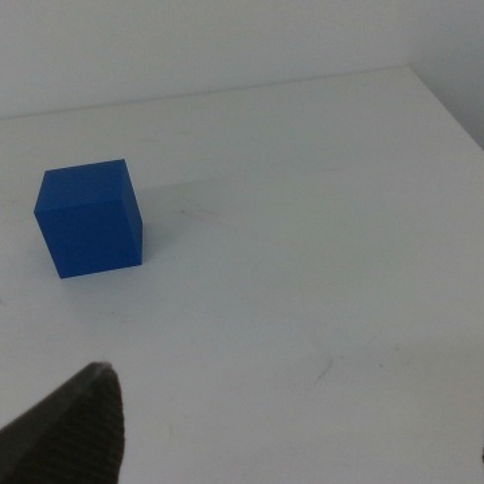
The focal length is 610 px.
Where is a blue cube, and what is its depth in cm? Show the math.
Location: (89, 217)
Endpoints: (79, 166), (98, 272)
Apparent size = sqrt((98 - 79)**2 + (272 - 166)**2) = 108 px
Actual size ~ 6.9 cm
Distance = focal length * actual size / apparent size = 610 * 6.9 / 108 = 39.0 cm
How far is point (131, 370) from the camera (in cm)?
31.5
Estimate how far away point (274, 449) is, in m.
0.268
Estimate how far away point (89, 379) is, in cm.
10.5
